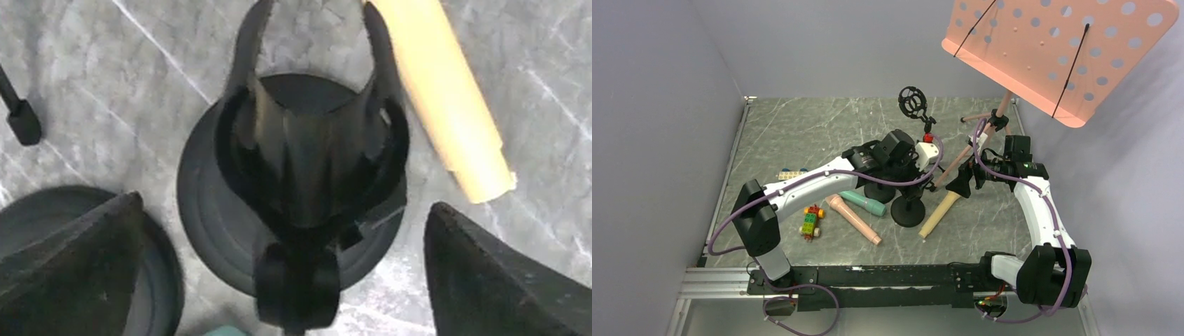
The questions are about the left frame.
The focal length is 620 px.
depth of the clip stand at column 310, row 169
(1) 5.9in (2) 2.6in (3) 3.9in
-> (1)
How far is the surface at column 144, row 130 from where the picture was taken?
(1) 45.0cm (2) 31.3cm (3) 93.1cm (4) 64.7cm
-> (2)
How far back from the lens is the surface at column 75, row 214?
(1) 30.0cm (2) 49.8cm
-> (1)
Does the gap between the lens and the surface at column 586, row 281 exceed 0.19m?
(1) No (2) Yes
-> (2)
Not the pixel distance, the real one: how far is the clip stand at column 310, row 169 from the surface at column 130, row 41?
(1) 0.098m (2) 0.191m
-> (2)
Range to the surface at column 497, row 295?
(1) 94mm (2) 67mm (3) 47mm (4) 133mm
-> (1)
